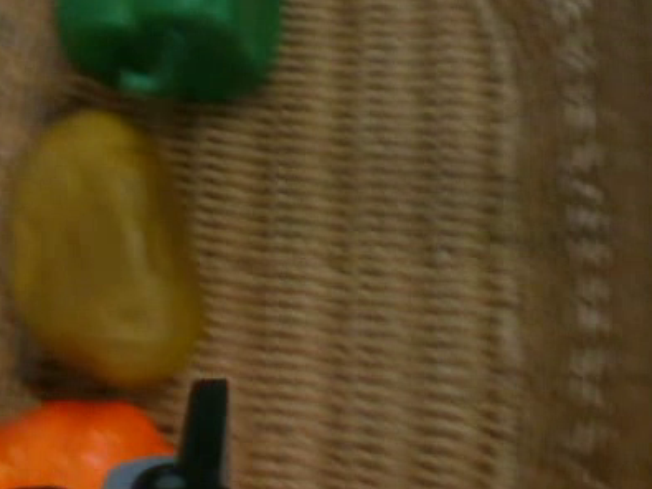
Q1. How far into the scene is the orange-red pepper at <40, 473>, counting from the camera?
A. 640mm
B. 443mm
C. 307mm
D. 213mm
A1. C

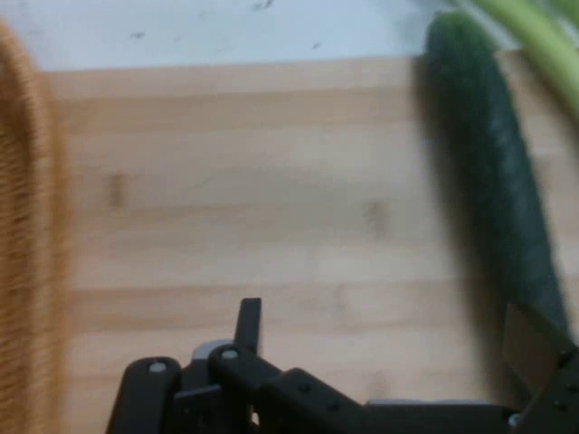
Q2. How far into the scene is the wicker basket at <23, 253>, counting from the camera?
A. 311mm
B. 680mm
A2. A

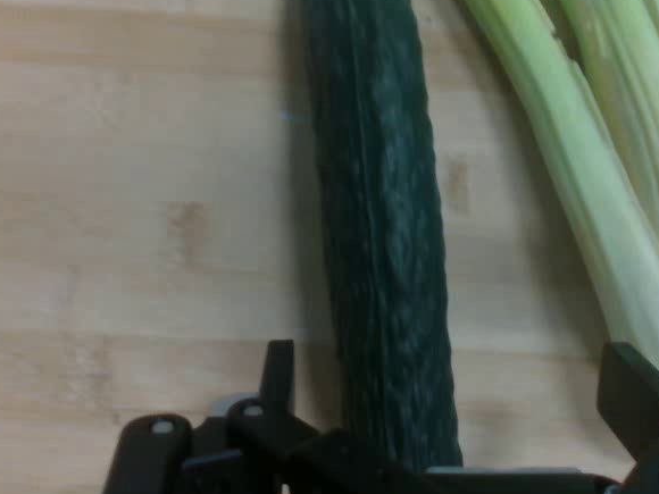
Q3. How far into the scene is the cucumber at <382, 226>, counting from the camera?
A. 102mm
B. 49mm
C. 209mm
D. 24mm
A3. C

